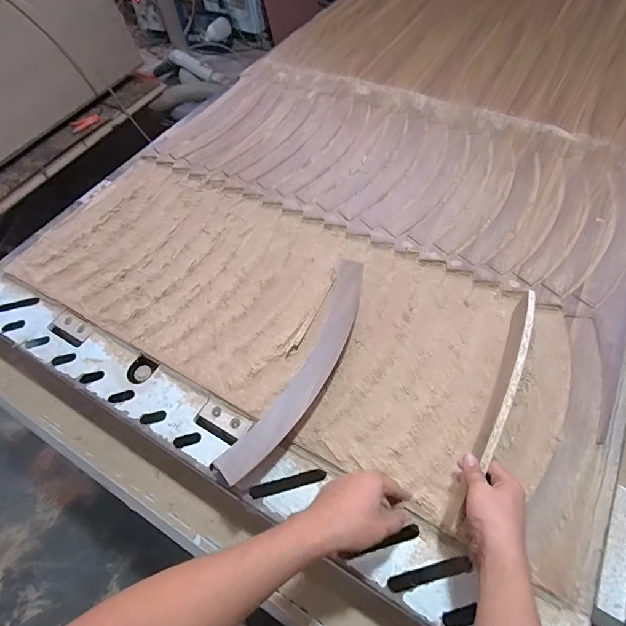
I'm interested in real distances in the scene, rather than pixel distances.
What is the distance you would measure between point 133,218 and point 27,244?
0.873 ft

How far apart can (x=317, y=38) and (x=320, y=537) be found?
1594 millimetres

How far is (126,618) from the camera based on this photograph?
1.142 ft

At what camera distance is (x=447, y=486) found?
62.8 centimetres

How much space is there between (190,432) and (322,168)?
0.718 meters

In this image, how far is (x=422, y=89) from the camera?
122.9 cm

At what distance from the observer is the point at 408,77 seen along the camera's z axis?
1.280 m

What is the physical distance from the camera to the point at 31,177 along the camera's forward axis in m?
1.898

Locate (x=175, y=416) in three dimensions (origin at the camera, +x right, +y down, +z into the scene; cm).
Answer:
(-24.5, 18.3, 72.8)

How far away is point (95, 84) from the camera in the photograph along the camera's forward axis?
2.068 meters

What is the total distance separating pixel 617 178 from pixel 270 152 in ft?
2.790

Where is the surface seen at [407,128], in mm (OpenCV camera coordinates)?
(261, -512, 1133)

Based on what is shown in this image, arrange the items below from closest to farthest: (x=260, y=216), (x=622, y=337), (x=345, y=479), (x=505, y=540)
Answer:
(x=505, y=540)
(x=345, y=479)
(x=622, y=337)
(x=260, y=216)

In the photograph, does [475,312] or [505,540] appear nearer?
[505,540]

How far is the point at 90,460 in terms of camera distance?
83.1 cm

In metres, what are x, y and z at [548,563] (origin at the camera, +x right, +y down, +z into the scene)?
(0.329, 0.351, 0.573)

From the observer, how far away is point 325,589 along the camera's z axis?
682 mm

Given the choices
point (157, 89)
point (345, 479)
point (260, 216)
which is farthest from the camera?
point (157, 89)

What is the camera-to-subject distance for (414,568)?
1.916 ft

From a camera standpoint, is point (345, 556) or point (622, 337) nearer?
point (345, 556)

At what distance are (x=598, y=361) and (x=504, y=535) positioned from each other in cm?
42.9

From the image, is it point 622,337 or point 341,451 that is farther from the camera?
point 622,337

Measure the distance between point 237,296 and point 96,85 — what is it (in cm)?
190.5
